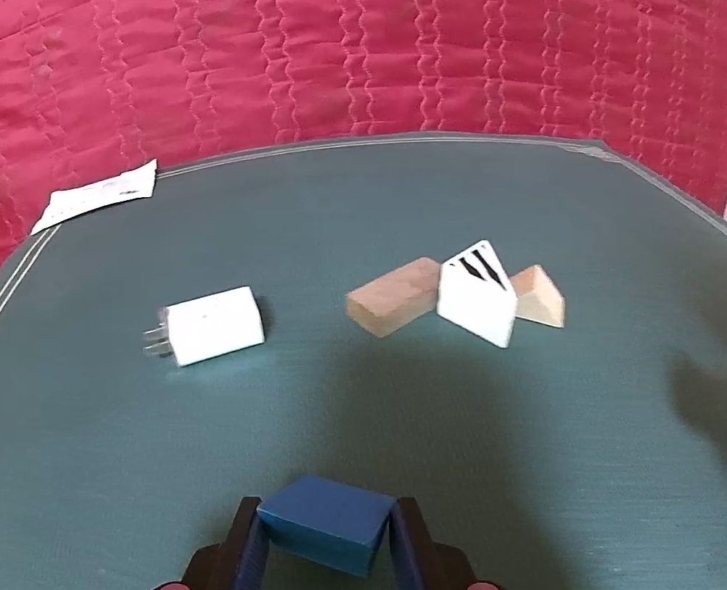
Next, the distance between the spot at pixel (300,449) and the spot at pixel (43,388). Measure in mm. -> My estimate is 155 mm.
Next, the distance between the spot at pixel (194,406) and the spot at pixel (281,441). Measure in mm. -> My estimate is 47 mm.
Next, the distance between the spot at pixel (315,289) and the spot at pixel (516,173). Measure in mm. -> My estimate is 291 mm.
